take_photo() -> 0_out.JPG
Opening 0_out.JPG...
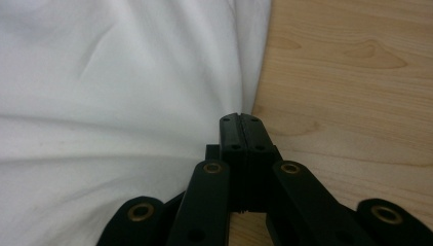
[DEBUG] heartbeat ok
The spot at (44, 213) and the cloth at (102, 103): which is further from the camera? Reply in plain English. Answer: That's the cloth at (102, 103).
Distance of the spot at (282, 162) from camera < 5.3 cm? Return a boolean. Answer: False
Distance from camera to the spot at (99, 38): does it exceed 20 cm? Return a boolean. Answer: False
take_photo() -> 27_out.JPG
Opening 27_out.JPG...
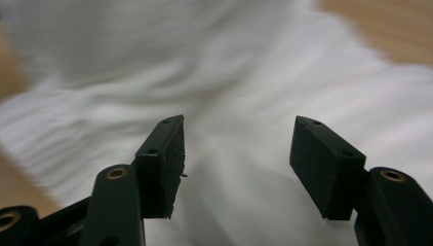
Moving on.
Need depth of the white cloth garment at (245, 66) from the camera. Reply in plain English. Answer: That's 22.1 cm.
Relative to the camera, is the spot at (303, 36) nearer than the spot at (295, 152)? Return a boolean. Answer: False
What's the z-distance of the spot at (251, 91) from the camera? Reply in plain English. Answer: Around 20.6 cm.
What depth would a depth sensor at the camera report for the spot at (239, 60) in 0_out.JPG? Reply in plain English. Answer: Its depth is about 12.5 cm.
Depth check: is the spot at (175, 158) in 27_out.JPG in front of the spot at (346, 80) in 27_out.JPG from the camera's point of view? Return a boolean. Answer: True
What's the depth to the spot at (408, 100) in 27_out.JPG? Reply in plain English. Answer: 18.0 cm.
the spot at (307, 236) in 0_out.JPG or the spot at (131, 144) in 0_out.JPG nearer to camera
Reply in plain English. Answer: The spot at (307, 236) in 0_out.JPG is the nearer one.
